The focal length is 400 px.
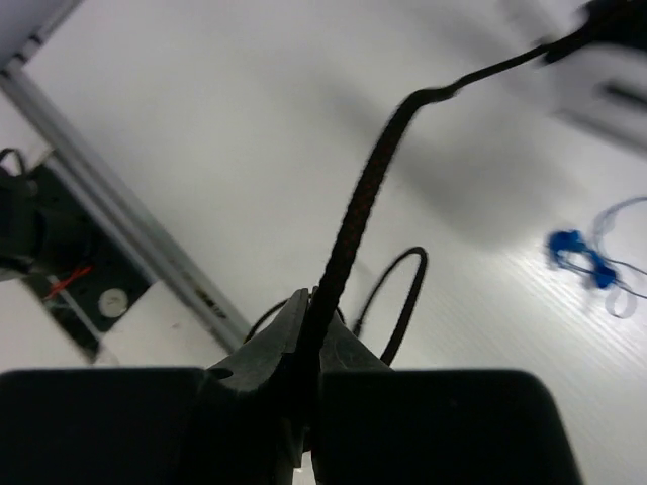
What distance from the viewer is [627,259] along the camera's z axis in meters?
0.325

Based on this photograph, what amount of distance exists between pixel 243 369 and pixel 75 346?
1.390 ft

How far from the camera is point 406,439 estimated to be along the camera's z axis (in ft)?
0.100

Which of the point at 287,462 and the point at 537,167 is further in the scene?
the point at 537,167

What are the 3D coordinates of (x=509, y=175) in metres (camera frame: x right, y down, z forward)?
(0.162, -0.062, 0.351)

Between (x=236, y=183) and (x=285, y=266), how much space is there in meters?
0.099

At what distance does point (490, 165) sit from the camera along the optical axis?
0.355m

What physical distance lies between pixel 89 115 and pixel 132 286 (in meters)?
0.205

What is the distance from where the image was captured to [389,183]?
37.0 cm

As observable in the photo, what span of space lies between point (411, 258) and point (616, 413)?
20.1cm

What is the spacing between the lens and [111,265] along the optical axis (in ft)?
1.345

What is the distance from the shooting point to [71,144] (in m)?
0.444

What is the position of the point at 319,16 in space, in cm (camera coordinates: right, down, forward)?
(-0.6, -23.5, 40.7)

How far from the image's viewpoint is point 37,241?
1.125ft

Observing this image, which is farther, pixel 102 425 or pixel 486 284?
pixel 486 284

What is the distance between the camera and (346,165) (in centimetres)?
38.1

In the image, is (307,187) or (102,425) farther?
(307,187)
